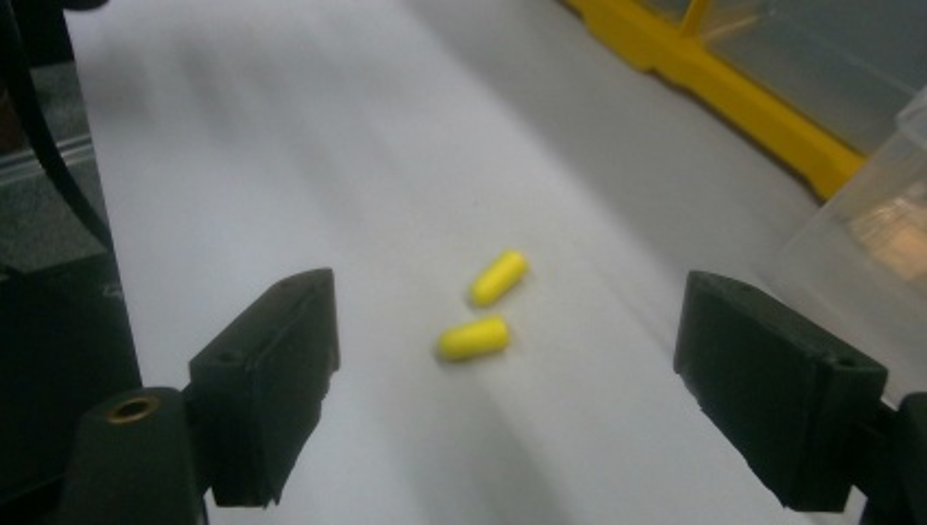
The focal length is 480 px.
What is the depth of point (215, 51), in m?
0.268
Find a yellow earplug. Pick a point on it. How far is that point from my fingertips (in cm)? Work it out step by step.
Where the fingertips would meet: pixel (500, 290), depth ≈ 11.2 cm
Yellow earplug: pixel (506, 270), depth ≈ 18.2 cm
Ahead = object depth − fingertip depth = 18.2 − 11.2 = 7.0 cm
Right of the fingertips ≈ 0.8 cm
Down from the fingertips ≈ -0.3 cm
Straight-line distance = √(ahead² + right² + down²) = √(7.0² + 0.8² + (-0.3)²) = 7.1 cm
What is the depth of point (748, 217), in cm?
21.8
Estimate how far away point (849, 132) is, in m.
0.210
